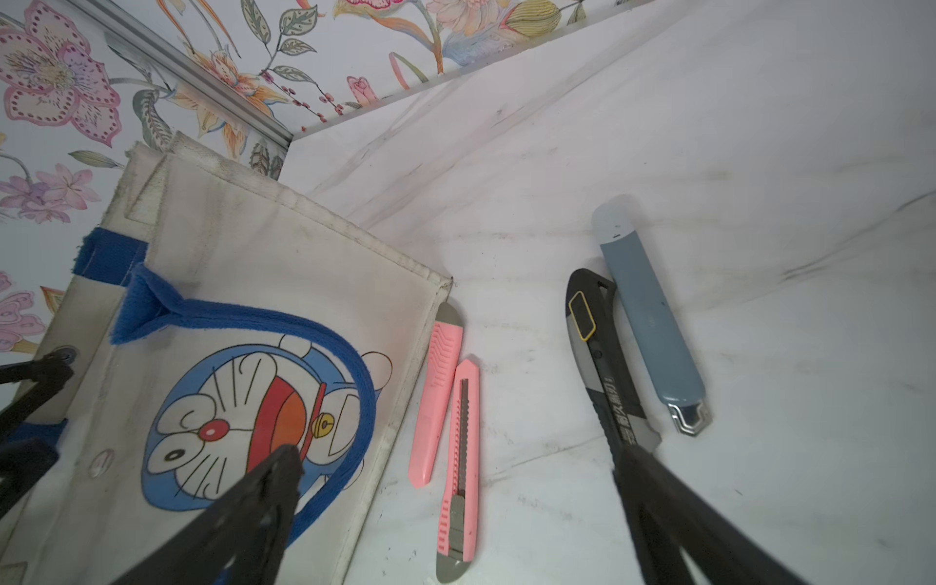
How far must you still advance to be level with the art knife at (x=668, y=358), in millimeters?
115
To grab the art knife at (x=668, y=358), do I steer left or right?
right
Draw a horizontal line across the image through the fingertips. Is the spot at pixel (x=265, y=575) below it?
yes
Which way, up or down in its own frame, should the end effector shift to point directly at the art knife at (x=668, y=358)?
down
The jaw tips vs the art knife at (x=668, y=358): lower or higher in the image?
lower
